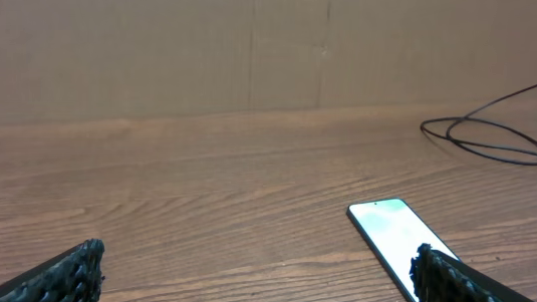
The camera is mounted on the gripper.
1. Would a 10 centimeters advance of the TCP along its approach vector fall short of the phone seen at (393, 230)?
yes
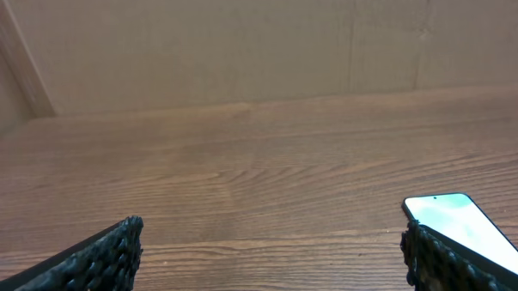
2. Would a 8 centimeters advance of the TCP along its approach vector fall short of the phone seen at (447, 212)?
yes
